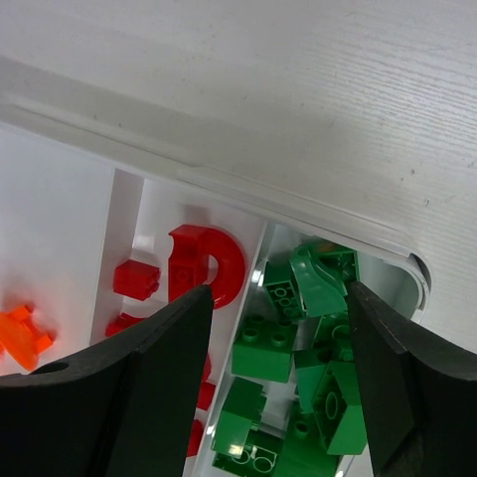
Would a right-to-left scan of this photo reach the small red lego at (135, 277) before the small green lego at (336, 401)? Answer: no
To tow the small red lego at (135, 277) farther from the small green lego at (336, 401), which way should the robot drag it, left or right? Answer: left
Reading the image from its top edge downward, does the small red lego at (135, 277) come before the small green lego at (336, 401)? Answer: yes
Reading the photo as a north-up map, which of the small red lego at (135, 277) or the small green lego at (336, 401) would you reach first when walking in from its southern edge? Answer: the small green lego
